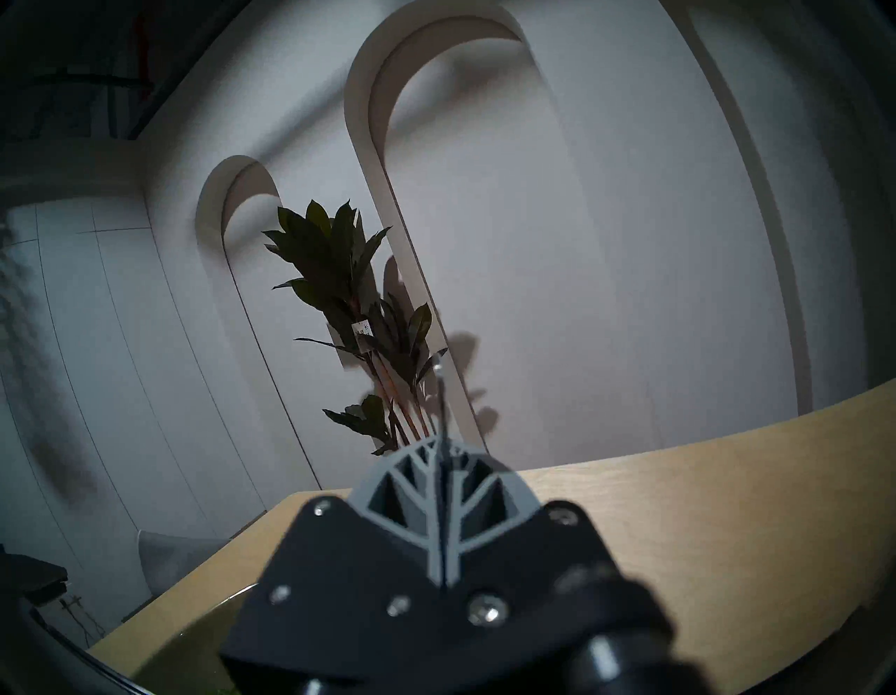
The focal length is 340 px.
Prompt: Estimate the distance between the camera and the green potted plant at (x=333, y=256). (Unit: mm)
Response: 1276 mm

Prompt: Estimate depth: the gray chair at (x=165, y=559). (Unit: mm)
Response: 1560 mm

